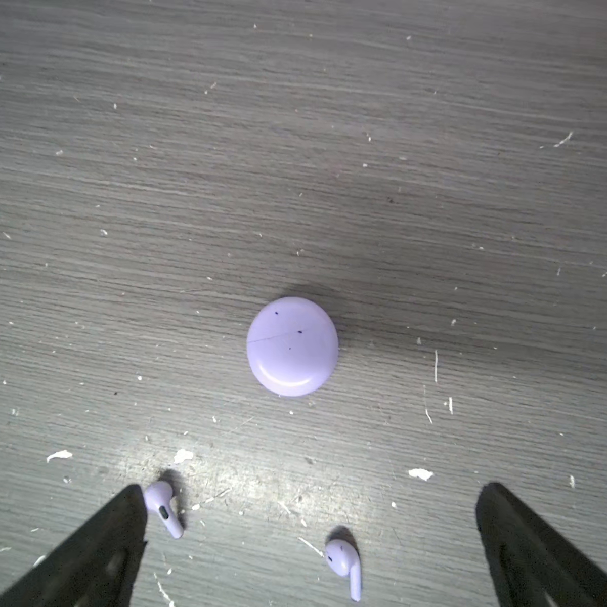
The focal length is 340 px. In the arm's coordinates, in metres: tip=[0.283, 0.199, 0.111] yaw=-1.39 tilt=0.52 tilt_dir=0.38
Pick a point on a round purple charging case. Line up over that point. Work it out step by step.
Round purple charging case: at (293, 345)
Going straight down, the gripper lands at: (331, 409)
Offset right in the picture ≈ -0.018 m
Offset up in the picture ≈ 0.035 m
Picture right, in the arm's axes = (cos(yaw), sin(yaw)) = (cos(-1.39), sin(-1.39)) = (0.180, -0.984)
Picture up, in the arm's axes = (-sin(yaw), cos(yaw)) = (0.984, 0.180)
Move = offset right × picture right + offset up × picture up = -0.018 × (0.180, -0.984) + 0.035 × (0.984, 0.180) = (0.031, 0.024) m
Target = tip + move = (0.283, 0.199) + (0.031, 0.024) = (0.314, 0.223) m
Length of the move = √(0.031² + 0.024²) = 0.039 m
Already lined up (within 0.02 m)? 0.039 ≥ 0.02, so no
